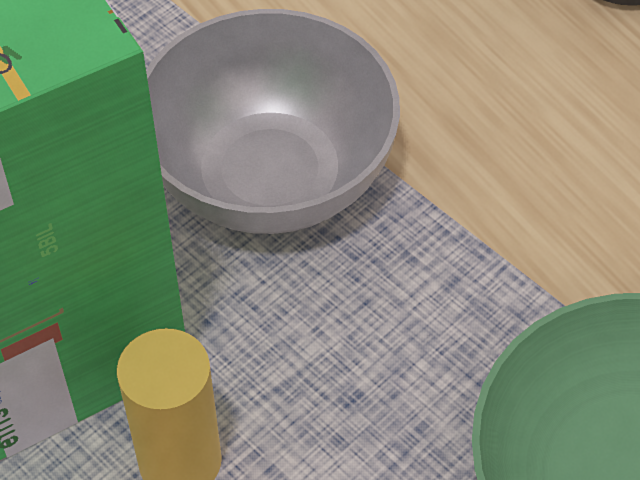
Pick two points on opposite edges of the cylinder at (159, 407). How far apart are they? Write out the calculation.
Real size ~ 3.3 cm
Opposite edges: (126, 412), (213, 401)
Size in the image = sqrt((213 - 126)**2 + (412 - 401)**2) = 88 px
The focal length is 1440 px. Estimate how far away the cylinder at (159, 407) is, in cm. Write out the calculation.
Depth = focal length * real size / size in the image = 1440 * 3.3 / 88 = 54.0 cm
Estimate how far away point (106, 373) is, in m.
0.594
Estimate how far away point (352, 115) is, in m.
0.686
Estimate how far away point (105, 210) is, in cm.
51.3
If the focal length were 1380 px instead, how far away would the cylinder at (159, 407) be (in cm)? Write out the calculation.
Depth = focal length * real size / size in the image = 1380 * 3.3 / 88 = 51.8 cm
